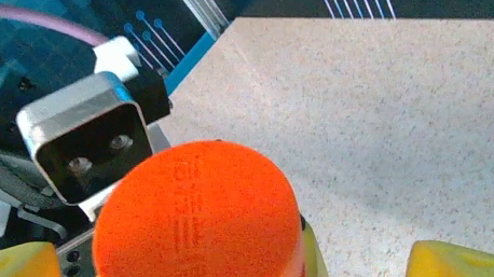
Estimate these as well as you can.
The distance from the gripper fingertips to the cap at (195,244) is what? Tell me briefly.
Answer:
The distance from the fingertips to the cap at (195,244) is 9 mm.
